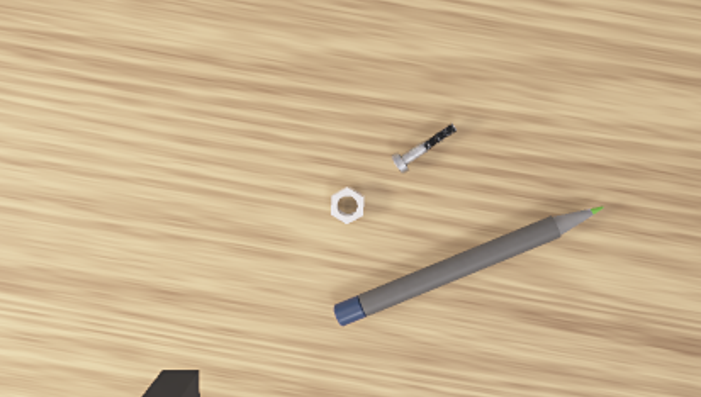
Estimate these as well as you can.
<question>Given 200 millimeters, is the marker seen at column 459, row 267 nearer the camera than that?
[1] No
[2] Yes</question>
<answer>1</answer>
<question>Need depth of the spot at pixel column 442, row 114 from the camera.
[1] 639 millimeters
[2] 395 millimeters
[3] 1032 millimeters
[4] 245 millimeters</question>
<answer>2</answer>
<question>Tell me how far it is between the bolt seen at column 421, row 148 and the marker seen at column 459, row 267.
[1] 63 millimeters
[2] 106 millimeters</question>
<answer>1</answer>
